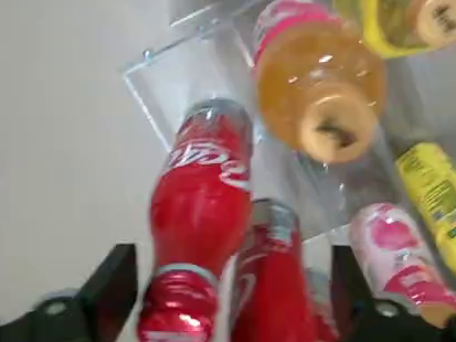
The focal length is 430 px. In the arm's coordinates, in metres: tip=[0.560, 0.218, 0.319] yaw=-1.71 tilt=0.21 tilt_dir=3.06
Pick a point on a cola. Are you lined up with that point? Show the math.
Cola: at (200, 225)
Going straight down, the gripper lands at: (243, 181)
Gap right in the image: about -0.017 m
Gap up in the image: about -0.004 m
Image right, in the arm's axes = (cos(yaw), sin(yaw)) = (cos(-1.71), sin(-1.71)) = (-0.139, -0.990)
Image up, in the arm's axes = (-sin(yaw), cos(yaw)) = (0.990, -0.139)
Move = gap right * image right + gap up * image up = -0.017 * (-0.139, -0.990) + (-0.004) * (0.990, -0.139) = (-0.002, 0.017) m
Target = tip + move = (0.560, 0.218) + (-0.002, 0.017) = (0.558, 0.235) m
Length of the move = sqrt((-0.002)^2 + 0.017^2) = 0.017 m
Lined up (within 0.02 m)? 0.017 < 0.02, so yes
